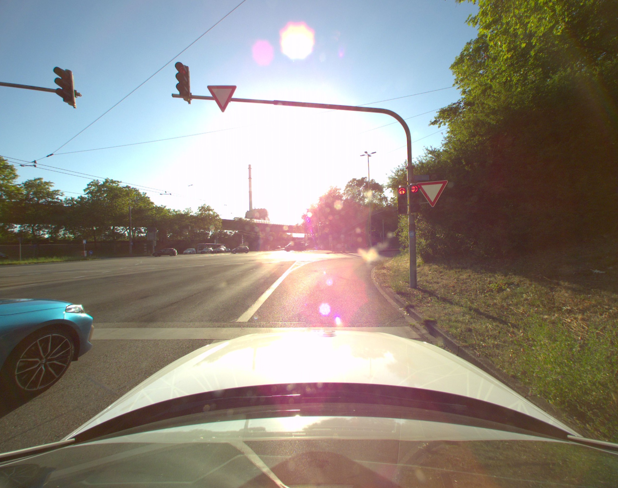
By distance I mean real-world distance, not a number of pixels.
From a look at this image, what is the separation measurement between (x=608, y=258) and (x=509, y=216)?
285 centimetres

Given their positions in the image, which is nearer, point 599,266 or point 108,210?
point 599,266

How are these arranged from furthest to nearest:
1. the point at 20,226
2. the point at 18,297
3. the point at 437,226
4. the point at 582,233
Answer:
1. the point at 20,226
2. the point at 437,226
3. the point at 582,233
4. the point at 18,297

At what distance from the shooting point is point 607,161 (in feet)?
20.7

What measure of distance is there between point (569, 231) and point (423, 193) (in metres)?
3.76

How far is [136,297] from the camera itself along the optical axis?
6869 millimetres

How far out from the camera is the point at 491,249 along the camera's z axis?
717 cm

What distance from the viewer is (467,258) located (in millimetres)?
8310

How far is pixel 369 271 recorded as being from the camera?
39.5ft

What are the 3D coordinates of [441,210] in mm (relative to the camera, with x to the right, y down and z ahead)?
(4875, -1196, 8777)

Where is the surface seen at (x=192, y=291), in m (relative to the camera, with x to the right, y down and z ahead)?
(-4.01, 1.60, 7.67)

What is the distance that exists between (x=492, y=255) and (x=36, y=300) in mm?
9619

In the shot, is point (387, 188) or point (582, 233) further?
point (387, 188)

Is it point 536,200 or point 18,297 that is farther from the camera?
point 536,200

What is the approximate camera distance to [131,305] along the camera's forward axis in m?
6.04

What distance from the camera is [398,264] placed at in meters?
12.4

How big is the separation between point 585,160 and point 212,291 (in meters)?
11.3

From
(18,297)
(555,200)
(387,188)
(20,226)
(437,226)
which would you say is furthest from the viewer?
(20,226)

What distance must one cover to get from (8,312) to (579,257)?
30.2 ft

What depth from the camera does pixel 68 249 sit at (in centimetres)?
6217

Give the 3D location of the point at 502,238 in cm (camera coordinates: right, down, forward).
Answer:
(548, -11, 670)

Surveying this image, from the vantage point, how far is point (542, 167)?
6515 millimetres

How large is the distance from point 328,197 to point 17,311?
79.1 m
